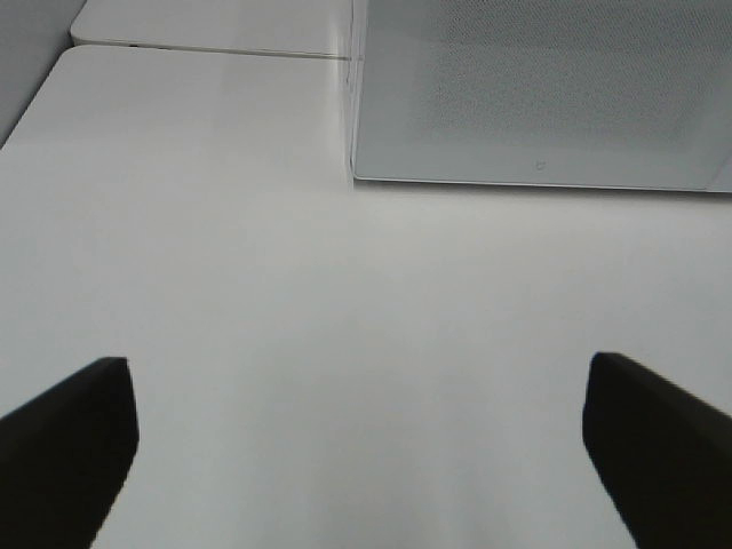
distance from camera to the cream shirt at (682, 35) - not in the image
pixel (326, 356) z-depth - 39.9cm
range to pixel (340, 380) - 38.7cm
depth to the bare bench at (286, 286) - 43.9cm
